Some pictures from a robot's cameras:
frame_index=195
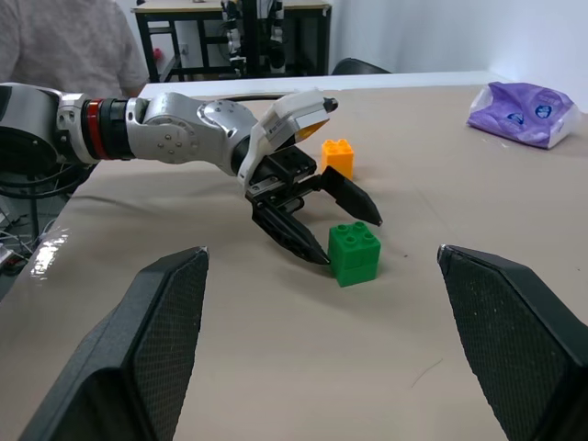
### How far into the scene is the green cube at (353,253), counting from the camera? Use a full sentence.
The distance between the lens and the green cube at (353,253) is 10.7 inches.

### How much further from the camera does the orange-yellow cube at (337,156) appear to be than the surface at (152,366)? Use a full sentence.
The range offset of the orange-yellow cube at (337,156) beyond the surface at (152,366) is 13.1 inches.

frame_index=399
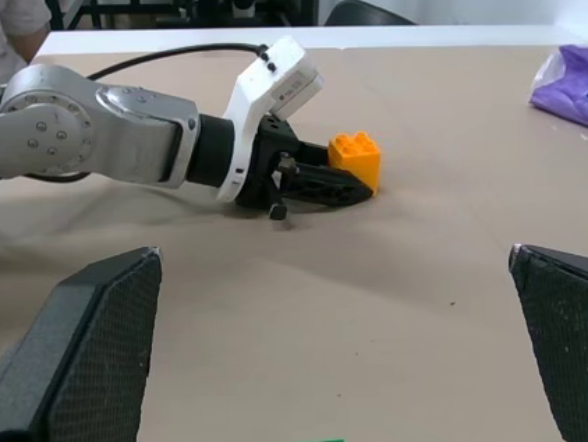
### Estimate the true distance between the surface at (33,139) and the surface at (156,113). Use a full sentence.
The vector from the surface at (33,139) to the surface at (156,113) has a length of 2.8 inches.

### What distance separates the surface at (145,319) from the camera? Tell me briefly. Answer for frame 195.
The surface at (145,319) is at a depth of 2.5 inches.

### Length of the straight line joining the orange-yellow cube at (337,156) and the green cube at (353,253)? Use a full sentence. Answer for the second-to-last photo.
The distance from the orange-yellow cube at (337,156) to the green cube at (353,253) is 6.2 inches.

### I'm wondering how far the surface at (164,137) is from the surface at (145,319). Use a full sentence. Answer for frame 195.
Measured point to point, the surface at (145,319) and the surface at (164,137) are 11.5 inches apart.

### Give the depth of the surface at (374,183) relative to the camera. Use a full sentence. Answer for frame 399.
Measured from the camera, the surface at (374,183) is 16.6 inches away.

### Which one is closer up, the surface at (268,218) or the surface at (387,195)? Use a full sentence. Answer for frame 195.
Of the surface at (387,195) and the surface at (268,218), the one nearer the lens is the surface at (268,218).

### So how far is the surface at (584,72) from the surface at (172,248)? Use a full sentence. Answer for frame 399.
The surface at (584,72) and the surface at (172,248) sit about 18.5 inches from each other.

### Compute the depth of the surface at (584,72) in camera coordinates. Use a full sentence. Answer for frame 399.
In camera coordinates, the surface at (584,72) has a depth of 22.5 inches.

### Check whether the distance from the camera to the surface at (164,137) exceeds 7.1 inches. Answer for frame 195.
yes

